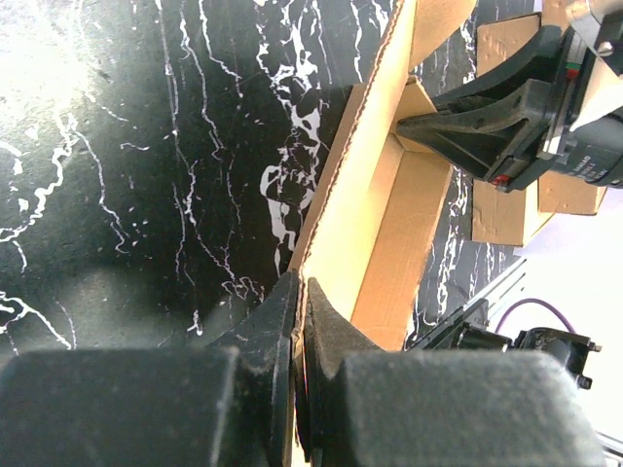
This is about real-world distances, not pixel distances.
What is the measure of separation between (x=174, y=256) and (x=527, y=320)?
29.16 inches

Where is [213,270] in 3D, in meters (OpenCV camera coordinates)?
(-0.053, 0.020, 0.222)

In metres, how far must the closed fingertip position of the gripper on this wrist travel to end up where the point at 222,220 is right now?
0.090

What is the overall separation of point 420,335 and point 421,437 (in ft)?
1.427

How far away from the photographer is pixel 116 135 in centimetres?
17.4

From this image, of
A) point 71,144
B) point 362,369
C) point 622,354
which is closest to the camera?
point 362,369

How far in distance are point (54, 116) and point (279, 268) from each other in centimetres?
15.3

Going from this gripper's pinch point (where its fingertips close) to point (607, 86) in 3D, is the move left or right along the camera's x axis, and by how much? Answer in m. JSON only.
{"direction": "right", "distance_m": 0.153}

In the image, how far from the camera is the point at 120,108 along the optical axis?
0.568ft

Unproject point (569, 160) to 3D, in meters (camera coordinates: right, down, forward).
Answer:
(0.162, -0.046, 0.230)

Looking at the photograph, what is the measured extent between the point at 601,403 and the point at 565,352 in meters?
0.363

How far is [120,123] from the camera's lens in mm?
174

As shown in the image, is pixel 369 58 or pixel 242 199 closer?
pixel 242 199

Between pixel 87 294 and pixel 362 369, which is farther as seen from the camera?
pixel 87 294

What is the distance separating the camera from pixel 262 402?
0.048 metres

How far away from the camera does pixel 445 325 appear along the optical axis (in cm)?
48.8

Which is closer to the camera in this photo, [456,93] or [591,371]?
[456,93]

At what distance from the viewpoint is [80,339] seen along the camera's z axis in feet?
0.574

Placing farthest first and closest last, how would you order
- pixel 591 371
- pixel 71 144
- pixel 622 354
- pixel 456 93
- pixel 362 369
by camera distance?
1. pixel 622 354
2. pixel 591 371
3. pixel 456 93
4. pixel 71 144
5. pixel 362 369

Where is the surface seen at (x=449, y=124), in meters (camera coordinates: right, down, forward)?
(0.099, -0.077, 0.261)

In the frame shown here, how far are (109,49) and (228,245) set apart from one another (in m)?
0.115

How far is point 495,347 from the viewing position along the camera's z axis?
46.7 centimetres

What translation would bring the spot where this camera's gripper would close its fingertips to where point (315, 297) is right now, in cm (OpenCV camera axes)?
(0.5, 0.0, -3.3)

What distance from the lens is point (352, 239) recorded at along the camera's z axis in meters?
0.299

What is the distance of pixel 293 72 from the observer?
0.244 meters

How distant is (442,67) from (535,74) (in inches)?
7.00

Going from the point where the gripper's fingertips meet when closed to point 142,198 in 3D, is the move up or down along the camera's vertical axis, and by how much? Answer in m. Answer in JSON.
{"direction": "up", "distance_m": 0.037}
